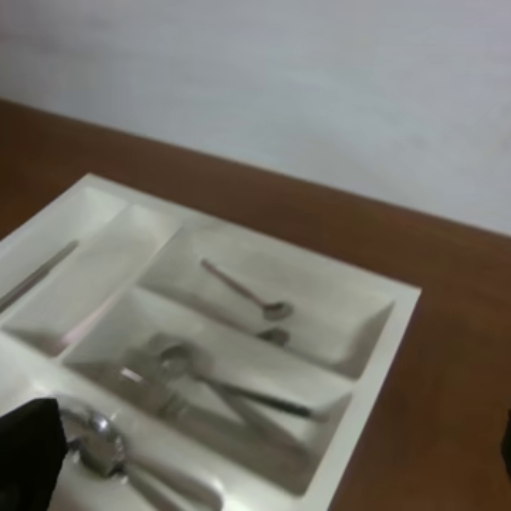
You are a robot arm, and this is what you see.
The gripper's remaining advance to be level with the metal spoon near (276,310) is 34 cm.
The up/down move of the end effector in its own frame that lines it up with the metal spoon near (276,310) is 18 cm down.
